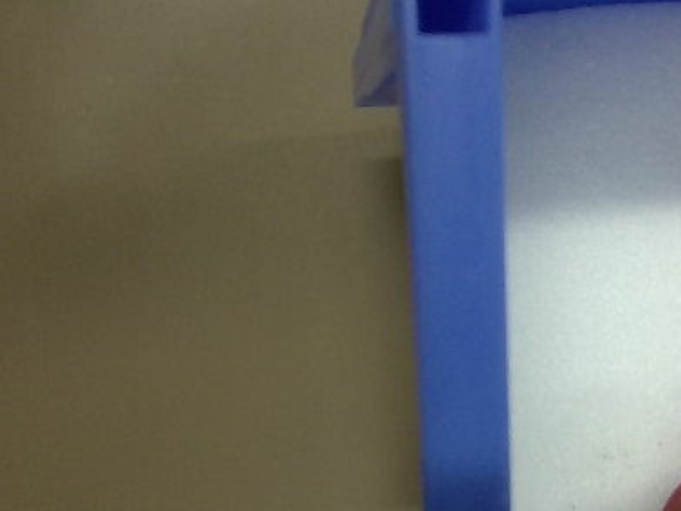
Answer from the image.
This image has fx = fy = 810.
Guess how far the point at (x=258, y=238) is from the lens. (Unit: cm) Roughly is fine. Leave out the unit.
29
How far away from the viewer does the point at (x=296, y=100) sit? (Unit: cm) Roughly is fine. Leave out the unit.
29
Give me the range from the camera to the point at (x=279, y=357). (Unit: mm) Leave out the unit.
299
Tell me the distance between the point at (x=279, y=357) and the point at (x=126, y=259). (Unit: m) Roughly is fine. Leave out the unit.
0.06
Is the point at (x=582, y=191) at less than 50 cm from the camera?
Yep.
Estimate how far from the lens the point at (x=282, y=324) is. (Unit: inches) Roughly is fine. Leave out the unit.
12
